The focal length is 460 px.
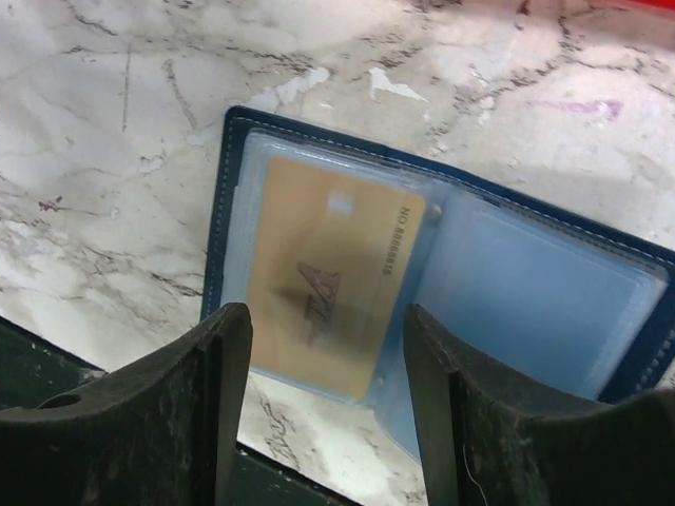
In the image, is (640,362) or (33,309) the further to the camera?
(33,309)

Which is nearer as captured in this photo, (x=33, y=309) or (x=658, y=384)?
(x=658, y=384)

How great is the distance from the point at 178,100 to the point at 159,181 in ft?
0.110

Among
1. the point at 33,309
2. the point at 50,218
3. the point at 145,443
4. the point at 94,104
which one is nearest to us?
the point at 145,443

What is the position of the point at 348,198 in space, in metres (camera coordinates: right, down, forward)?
(0.004, -0.017, 0.147)

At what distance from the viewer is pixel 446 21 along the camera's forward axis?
13.8 cm

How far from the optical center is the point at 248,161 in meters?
0.157

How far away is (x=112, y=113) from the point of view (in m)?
0.178

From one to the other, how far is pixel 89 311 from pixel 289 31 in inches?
6.28

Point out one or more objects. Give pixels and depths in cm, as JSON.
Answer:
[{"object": "dark blue card holder", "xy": [461, 274], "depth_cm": 14.4}, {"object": "gold credit card", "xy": [334, 274], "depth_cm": 15.7}]

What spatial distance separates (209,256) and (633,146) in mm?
155

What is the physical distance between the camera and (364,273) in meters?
0.155

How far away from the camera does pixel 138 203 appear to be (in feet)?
0.622

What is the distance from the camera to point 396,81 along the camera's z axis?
0.483ft

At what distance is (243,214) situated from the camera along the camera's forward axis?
0.534 feet

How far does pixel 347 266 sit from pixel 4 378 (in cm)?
22.3

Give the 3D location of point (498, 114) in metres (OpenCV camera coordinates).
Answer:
(0.050, -0.043, 0.143)

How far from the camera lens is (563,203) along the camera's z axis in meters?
0.146
